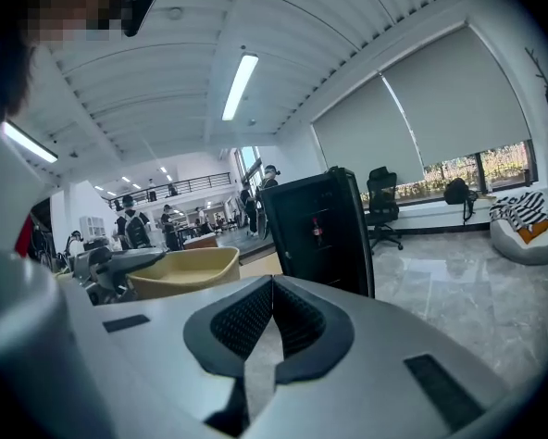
| depth to the container seen at 182,270 (m) | 0.23 |
| farthest of the point at 380,271 and the point at 379,172 | point at 379,172 |
| farther from camera (the point at 186,274 vs the point at 169,130) | point at 169,130 |
| dist the container seen at 182,270 to the point at 331,96 (m) | 2.74 |
| d_depth(the point at 326,135, the point at 331,96) (m) | 0.52 |
